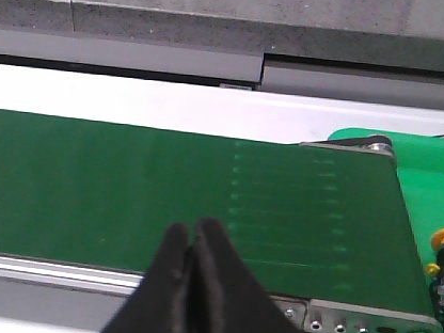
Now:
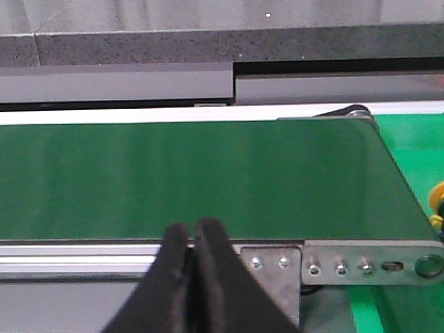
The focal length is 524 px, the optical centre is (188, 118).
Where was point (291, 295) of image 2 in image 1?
out of view
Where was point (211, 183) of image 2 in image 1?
[232, 216]
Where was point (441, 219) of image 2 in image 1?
[438, 268]
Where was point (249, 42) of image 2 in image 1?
[283, 36]
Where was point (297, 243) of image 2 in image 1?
[303, 300]
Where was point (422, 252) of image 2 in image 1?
[414, 325]
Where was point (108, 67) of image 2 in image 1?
[140, 40]
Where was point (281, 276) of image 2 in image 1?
hidden
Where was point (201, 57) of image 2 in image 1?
[233, 43]
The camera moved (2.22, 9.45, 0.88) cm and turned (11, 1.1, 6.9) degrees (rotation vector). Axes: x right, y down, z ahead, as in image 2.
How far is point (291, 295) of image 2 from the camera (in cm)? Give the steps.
Match in image 1: out of view, so can't triangulate
Estimated depth ≈ 30.4 cm
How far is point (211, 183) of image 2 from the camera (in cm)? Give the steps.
Match in image 1: (232, 216)
Lens distortion: small
Corrected for the turn = (232, 216) rotated by (-11, -1.1, -6.9) degrees = (242, 319)
Disparity in y = 319 − 183 = 136 px
Pixels from centre = 319 − 118 = 201 px
Depth = (focal length × move down − pixels from centre × move ahead) / disparity = (524 × 9.45 − 201 × 0.88) / 136 = (4951.8 − 176.88) / 136 = 4774.92 / 136 = 35.1 cm
